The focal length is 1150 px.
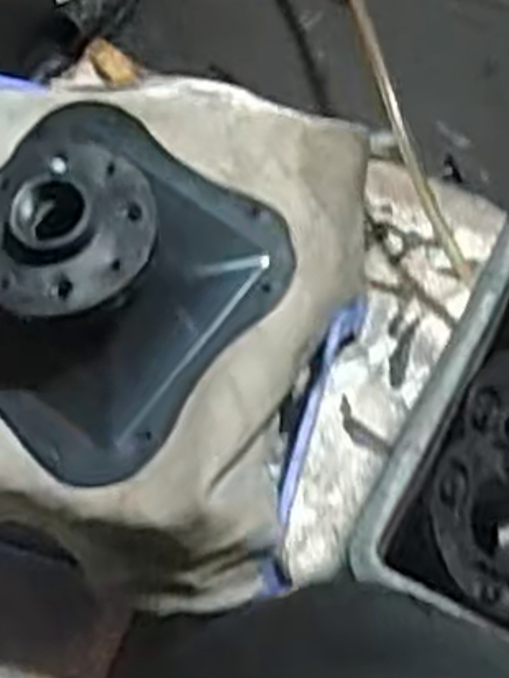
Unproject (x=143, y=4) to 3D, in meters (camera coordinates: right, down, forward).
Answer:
(-0.100, -0.302, 1.020)

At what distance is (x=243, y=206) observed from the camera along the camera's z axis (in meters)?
0.65

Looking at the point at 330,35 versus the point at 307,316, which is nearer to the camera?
the point at 307,316

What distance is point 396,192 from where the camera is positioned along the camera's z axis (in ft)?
3.00

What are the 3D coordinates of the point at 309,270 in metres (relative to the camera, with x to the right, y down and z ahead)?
(0.031, -0.039, 0.645)

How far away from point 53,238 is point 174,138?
5.50 inches

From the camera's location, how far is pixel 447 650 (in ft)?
1.33

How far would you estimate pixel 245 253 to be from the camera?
25.13 inches

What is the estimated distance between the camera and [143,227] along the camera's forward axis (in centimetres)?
58.2

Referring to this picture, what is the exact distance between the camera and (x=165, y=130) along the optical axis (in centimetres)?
67.7

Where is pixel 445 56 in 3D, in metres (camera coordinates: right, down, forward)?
(0.167, -0.247, 0.981)

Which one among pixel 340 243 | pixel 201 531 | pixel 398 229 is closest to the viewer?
pixel 201 531

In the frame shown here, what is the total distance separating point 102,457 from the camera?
1.989ft

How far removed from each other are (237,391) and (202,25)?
1.645 ft

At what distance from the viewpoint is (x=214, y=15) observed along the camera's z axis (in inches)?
39.86

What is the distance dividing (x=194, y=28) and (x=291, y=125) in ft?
1.26

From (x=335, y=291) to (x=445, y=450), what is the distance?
118mm

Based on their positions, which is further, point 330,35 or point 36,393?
point 330,35

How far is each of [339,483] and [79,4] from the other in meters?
0.46

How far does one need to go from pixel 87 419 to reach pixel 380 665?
0.25 meters

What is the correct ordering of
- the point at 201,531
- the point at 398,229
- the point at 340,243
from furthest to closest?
1. the point at 398,229
2. the point at 340,243
3. the point at 201,531

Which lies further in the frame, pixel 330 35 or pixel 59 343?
pixel 330 35

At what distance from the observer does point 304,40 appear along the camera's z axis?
976mm
